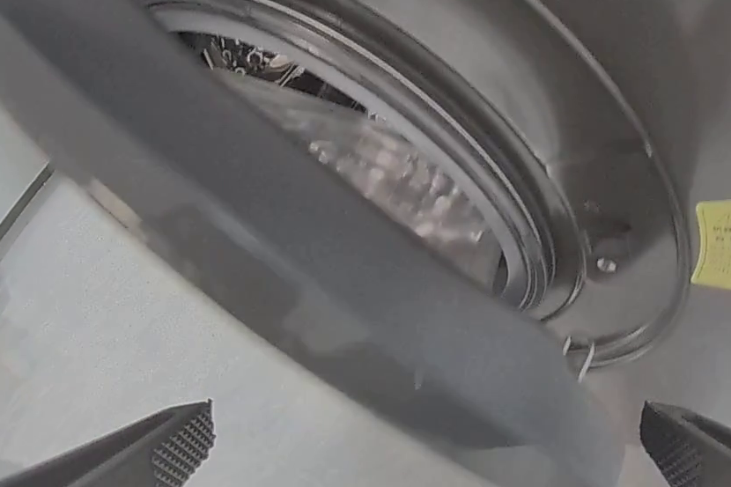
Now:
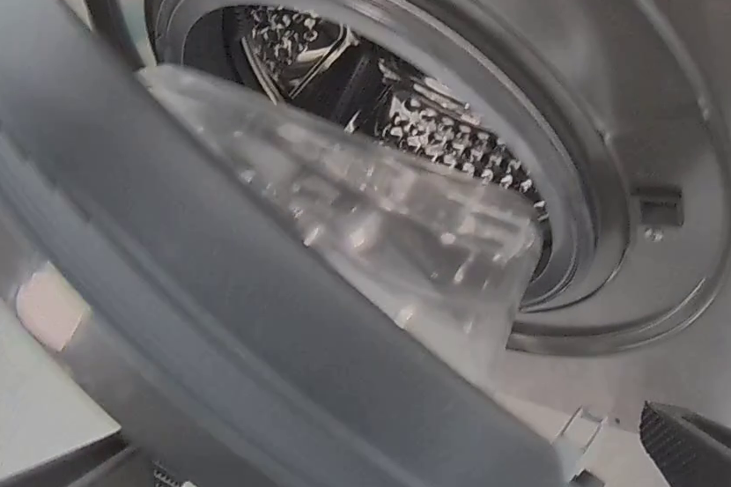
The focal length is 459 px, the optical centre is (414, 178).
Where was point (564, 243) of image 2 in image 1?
[519, 268]
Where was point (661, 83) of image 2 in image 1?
[602, 118]
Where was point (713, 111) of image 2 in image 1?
[656, 149]
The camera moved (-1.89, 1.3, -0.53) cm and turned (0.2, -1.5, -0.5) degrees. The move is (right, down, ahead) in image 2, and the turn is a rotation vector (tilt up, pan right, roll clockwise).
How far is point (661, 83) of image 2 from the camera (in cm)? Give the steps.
Same point in image 1: (602, 118)
Lens distortion: too large to triangulate
Estimated depth ≈ 13.1 cm
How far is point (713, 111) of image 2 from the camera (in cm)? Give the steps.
Same point in image 1: (656, 149)
Lens distortion: too large to triangulate
Estimated depth ≈ 12.6 cm
